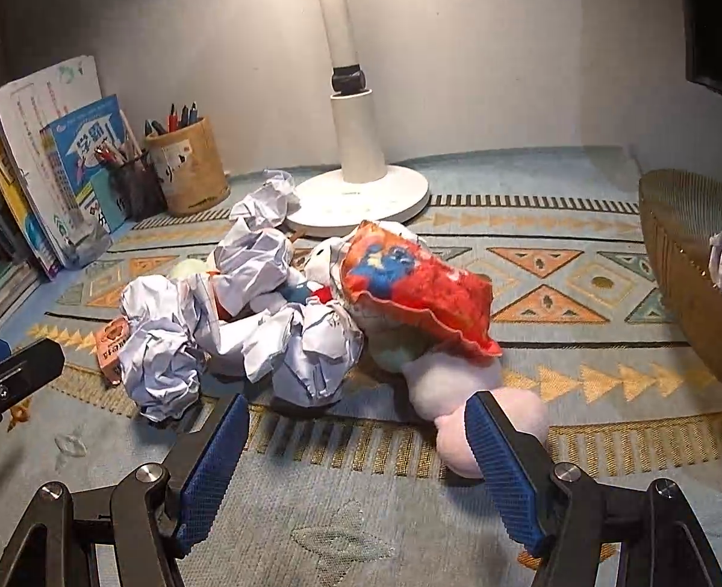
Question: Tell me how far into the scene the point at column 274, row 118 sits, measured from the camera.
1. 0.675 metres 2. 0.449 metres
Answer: 2

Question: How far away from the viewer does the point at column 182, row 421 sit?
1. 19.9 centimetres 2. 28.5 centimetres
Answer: 1

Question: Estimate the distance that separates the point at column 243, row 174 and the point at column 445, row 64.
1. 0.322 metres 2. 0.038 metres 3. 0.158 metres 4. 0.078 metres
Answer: 1

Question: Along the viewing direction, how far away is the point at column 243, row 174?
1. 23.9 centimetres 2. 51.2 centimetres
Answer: 2

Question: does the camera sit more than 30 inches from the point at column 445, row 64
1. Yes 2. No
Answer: 2

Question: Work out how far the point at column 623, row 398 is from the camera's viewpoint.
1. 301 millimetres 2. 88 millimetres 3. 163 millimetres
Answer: 3

